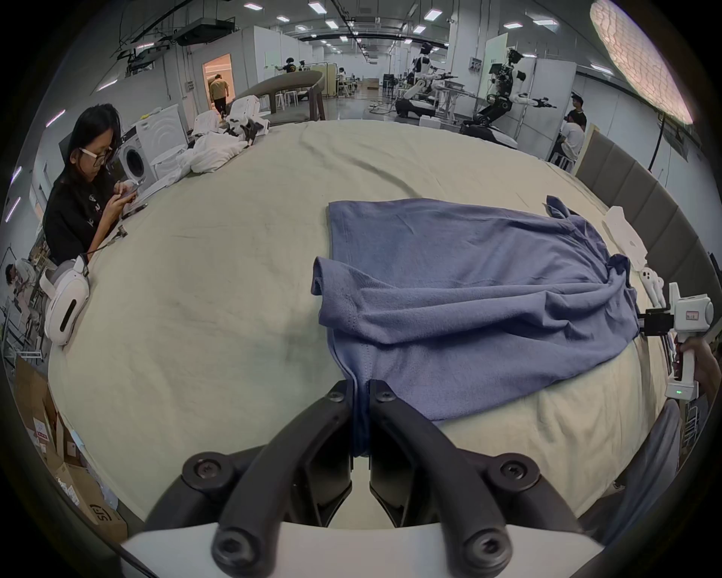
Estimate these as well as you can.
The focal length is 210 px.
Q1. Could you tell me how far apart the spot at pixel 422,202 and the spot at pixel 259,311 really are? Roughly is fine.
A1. Just about 0.25 m.

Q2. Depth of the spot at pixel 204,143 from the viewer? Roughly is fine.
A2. Close to 0.39 m.

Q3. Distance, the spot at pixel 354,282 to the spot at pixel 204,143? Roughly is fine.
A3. ~0.63 m

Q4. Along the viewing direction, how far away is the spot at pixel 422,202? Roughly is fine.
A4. I'd estimate 0.28 m.

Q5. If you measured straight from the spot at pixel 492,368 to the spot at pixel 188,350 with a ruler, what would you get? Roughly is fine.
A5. They're about 0.28 m apart.

